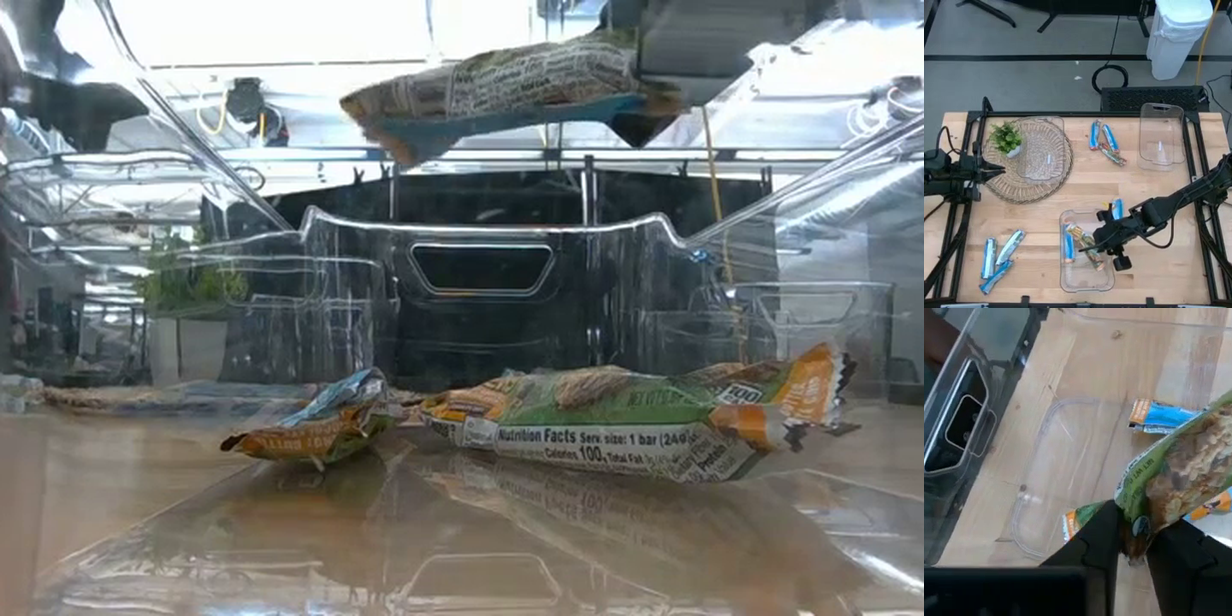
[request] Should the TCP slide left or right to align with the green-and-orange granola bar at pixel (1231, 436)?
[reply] right
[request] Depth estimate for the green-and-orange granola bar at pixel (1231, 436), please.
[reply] about 0.077 m
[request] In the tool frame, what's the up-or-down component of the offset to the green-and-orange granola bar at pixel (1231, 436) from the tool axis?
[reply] 0.035 m up
